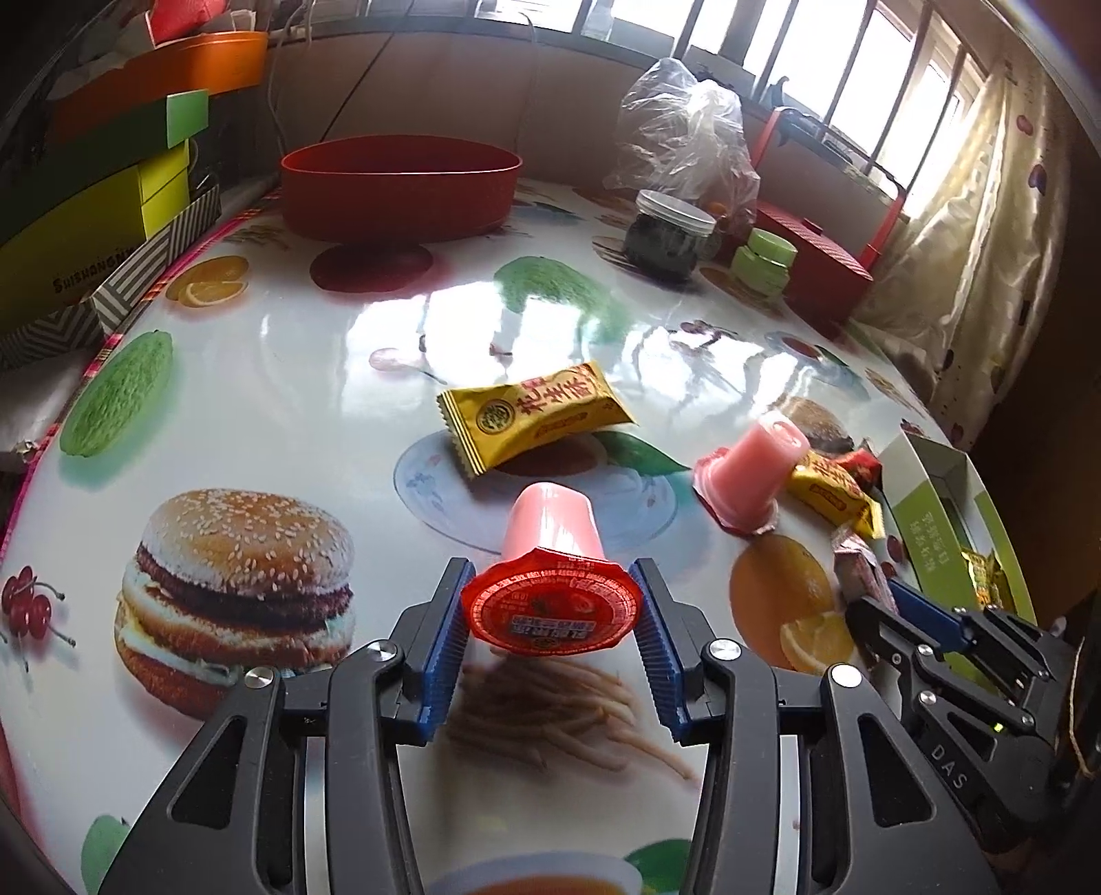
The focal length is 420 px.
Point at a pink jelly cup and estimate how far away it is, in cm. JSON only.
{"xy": [551, 551], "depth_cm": 9.3}
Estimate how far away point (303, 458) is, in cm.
14.1
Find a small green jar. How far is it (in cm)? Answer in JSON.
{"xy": [764, 262], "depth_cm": 33.7}
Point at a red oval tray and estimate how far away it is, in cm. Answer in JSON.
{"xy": [400, 190], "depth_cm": 22.7}
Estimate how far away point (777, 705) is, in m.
0.058
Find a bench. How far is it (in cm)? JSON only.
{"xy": [310, 359], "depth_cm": 17.3}
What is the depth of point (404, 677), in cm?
7.1
